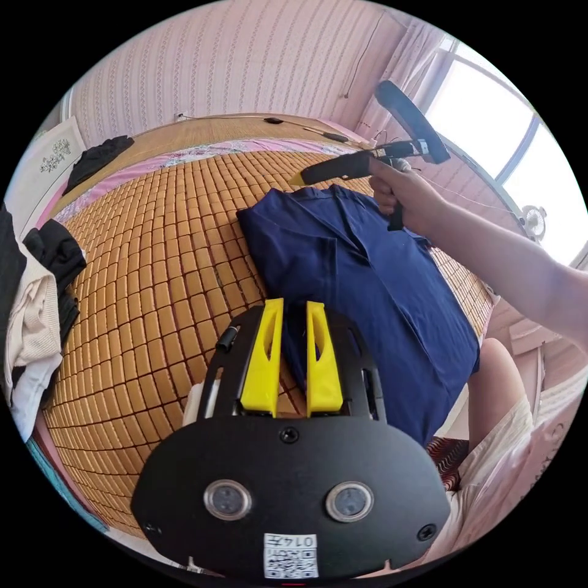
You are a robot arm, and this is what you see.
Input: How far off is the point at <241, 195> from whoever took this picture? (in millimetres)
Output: Roughly 348 mm
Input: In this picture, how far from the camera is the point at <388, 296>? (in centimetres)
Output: Roughly 30.2 cm
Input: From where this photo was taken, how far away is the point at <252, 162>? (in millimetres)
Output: Roughly 435 mm
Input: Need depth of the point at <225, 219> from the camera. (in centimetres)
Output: Roughly 30.0 cm
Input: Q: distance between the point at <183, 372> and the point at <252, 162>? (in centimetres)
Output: Roughly 58.8 cm
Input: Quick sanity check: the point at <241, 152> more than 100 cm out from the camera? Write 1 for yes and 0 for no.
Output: 0
